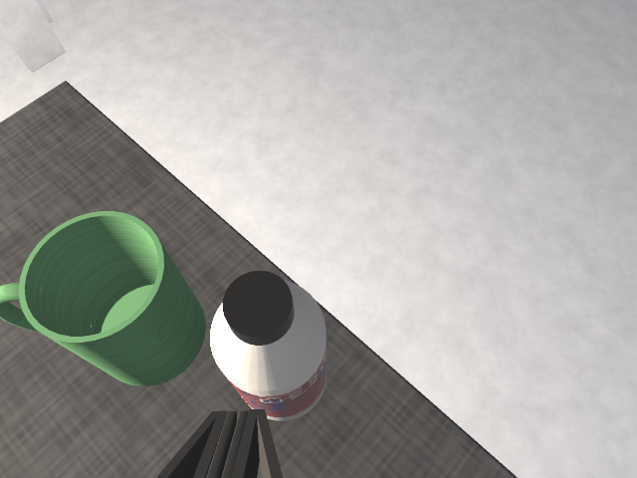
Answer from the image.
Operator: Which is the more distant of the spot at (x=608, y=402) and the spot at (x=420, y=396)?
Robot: spot at (x=608, y=402)
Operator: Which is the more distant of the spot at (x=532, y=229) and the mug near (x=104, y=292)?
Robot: spot at (x=532, y=229)
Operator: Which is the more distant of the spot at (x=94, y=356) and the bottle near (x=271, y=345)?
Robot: spot at (x=94, y=356)
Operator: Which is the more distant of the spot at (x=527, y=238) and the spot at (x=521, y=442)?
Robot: spot at (x=527, y=238)
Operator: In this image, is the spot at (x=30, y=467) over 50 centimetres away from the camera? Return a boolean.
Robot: false
